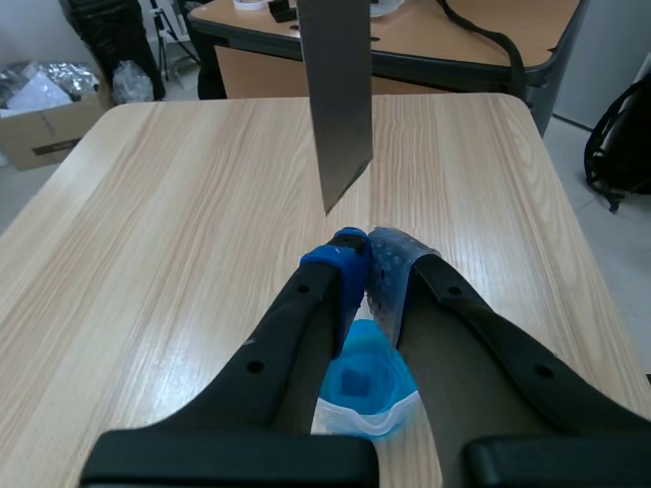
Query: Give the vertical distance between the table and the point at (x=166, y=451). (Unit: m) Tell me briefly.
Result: Its height is 0.24 m.
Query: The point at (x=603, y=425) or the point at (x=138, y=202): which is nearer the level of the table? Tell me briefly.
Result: It's the point at (x=138, y=202).
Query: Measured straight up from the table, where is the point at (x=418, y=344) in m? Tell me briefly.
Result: It's 0.20 m up.
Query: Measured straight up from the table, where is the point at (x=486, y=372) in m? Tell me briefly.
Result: It's 0.22 m up.
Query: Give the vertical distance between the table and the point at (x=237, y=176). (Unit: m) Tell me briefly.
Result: Its height is 0.00 m.
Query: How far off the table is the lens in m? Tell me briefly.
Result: The camera is at 0.29 m.
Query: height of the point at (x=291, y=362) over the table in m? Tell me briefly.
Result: It's 0.22 m up.
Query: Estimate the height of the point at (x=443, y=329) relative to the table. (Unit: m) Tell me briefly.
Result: Its height is 0.21 m.
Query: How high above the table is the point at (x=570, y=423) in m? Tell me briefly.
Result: It's 0.23 m up.
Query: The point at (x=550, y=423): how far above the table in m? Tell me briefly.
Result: It's 0.23 m up.
